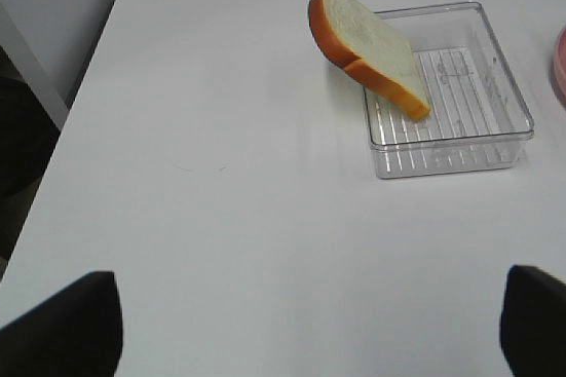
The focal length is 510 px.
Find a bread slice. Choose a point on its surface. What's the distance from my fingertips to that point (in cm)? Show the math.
Where the fingertips would meet: at (310, 303), depth ≈ 12.1 cm
Bread slice: at (368, 48), depth ≈ 44.8 cm
Ahead = object depth − fingertip depth = 44.8 − 12.1 = 32.7 cm
Right of the fingertips ≈ 5.1 cm
Down from the fingertips ≈ -13.9 cm
Straight-line distance = √(ahead² + right² + down²) = √(32.7² + 5.1² + (-13.9)²) = 35.9 cm
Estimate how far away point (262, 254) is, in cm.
40.8
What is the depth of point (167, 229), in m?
0.43
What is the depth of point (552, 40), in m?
0.55
